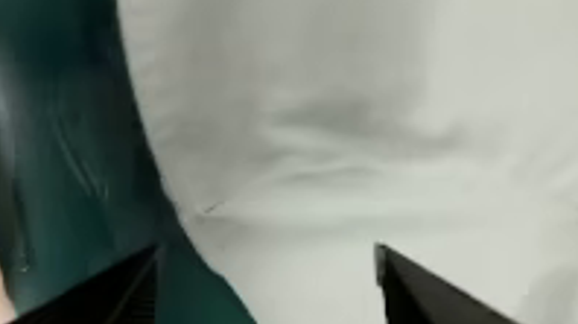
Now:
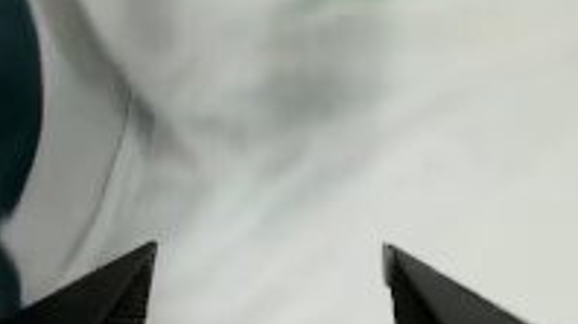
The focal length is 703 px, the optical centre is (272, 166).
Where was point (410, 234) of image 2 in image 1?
[507, 116]
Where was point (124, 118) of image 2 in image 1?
moved
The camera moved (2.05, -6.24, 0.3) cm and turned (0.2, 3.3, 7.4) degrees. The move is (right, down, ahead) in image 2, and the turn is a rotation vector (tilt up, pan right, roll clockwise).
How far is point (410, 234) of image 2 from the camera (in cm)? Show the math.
In image 1: (507, 116)
Lens distortion: small
With the camera's turn undone = (507, 116) rotated by (-0.2, -3.3, -7.4) degrees = (455, 93)
Parallax in y = 93 - 234 = -141 px
Pixels from centre = 93 - 166 = -73 px
Depth = (focal length × move down - pixels from centre × move ahead) / parallax = (703 × (-6.24) - (-73) × 0.3) / (-141) = (-4386.72 - (-21.9)) / (-141) = -4364.82 / (-141) = 31.0 cm
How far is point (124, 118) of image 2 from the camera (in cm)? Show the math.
In image 1: it moved, so can't triangulate
Depth ≈ 23.7 cm
